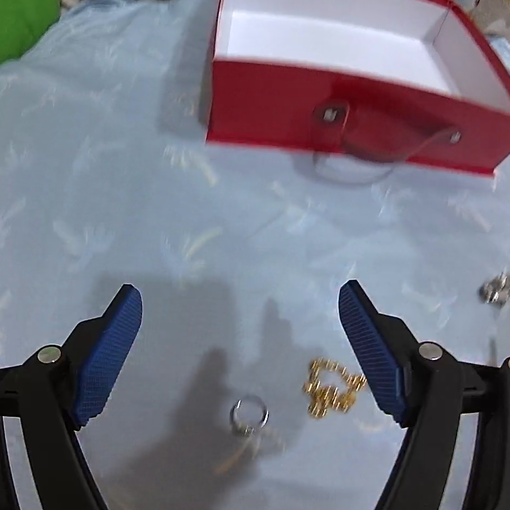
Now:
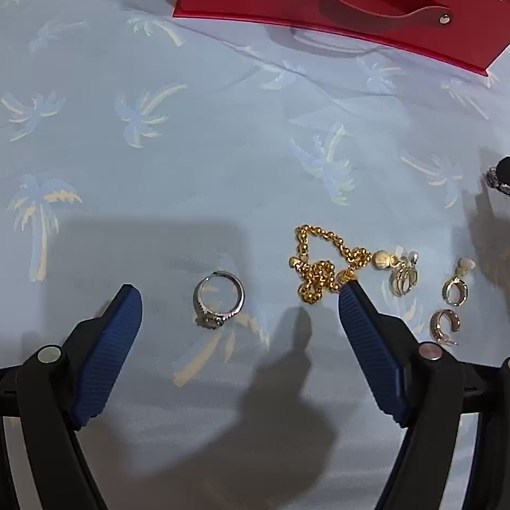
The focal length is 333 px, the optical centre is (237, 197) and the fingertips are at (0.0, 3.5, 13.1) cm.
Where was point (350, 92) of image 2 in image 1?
[363, 228]
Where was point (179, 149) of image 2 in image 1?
[217, 295]
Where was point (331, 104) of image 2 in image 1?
[346, 244]
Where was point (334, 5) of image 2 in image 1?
[354, 144]
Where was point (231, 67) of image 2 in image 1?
[260, 209]
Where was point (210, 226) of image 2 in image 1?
[242, 361]
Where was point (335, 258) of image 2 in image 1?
[339, 383]
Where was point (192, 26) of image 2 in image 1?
[224, 159]
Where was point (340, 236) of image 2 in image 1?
[343, 365]
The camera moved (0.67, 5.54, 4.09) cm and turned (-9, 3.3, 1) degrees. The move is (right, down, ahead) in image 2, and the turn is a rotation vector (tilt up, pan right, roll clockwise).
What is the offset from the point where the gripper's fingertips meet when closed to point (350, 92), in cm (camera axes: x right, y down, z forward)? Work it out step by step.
Match in image 1: (363, 228)
Lens distortion: too large to triangulate
Depth ≈ 21.2 cm
Right of the camera ≈ 7.7 cm
Down from the camera ≈ -7.2 cm
From the fingertips = (right, down, depth) − fingertips = (7.7, -7.2, 21.2) − (0.0, 3.5, 13.1) = (7.7, -10.7, 8.1) cm
Is that point where the fingertips would close? no
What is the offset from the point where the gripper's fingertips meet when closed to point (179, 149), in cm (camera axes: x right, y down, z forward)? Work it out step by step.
Match in image 1: (217, 295)
Lens distortion: small
Corrected for the turn = (217, 295) rotated by (9, -3.3, -1) degrees = (200, 241)
Shift in y = 241 − 149 = 92 px
Pixels from centre = 241 − 197 = 44 px
Depth = (focal length × move down − pixels from centre × move ahead) / shift = (333 × 5.54 − 44 × 4.09) / 92 = (1844.82 − 179.96) / 92 = 1664.86 / 92 = 18.1 cm
Right of the camera = (x − centre x) × depth / focal length = (179 − 237) × 18.1 / 333 = -3.2 cm
Down from the camera = (y − centre y) × depth / focal length = (149 − 197) × 18.1 / 333 = -2.6 cm
From the fingertips = (right, down, depth) − fingertips = (-3.2, -2.6, 18.1) − (0.0, 3.5, 13.1) = (-3.2, -6.1, 5.0) cm
Is that point where the fingertips would close? no
